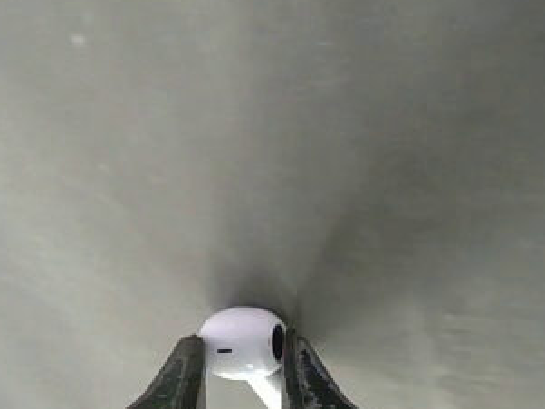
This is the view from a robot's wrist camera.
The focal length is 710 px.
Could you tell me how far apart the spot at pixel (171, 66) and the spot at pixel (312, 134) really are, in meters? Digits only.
0.026
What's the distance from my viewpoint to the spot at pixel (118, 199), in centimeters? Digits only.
14.8
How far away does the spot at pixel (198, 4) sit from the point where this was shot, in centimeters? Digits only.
10.9
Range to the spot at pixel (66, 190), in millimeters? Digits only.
153
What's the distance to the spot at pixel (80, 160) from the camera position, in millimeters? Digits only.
145
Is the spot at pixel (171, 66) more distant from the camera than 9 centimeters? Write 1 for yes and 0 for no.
1
